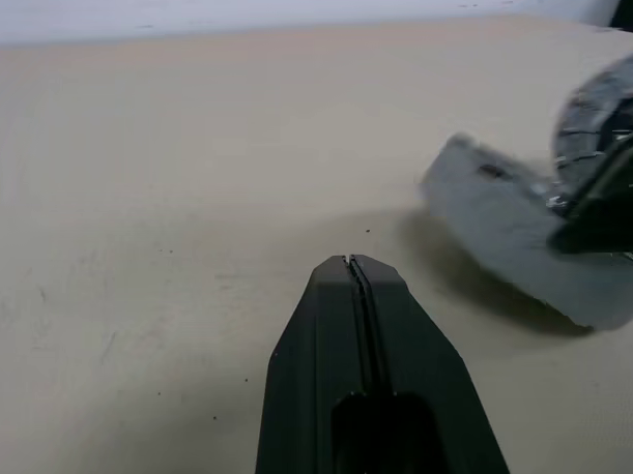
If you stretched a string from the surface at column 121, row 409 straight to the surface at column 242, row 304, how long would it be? Approximately 57 millimetres.
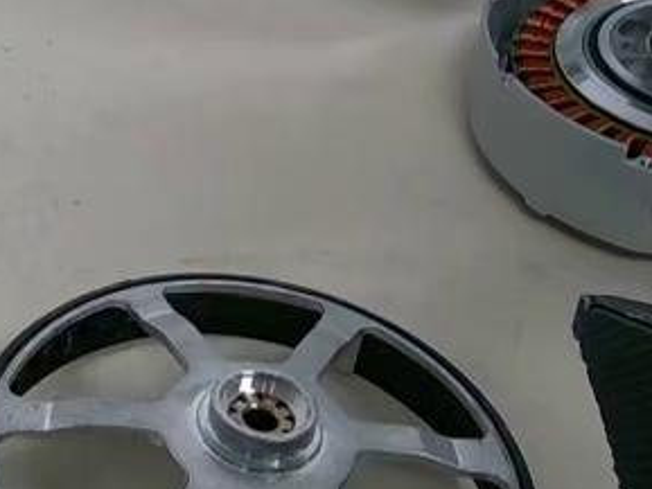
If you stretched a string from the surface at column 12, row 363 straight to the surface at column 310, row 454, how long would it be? Approximately 46 millimetres.
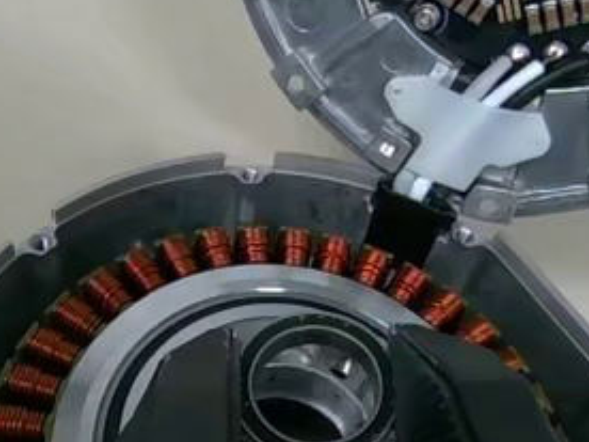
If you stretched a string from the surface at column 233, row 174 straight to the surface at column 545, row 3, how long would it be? Approximately 51 millimetres.
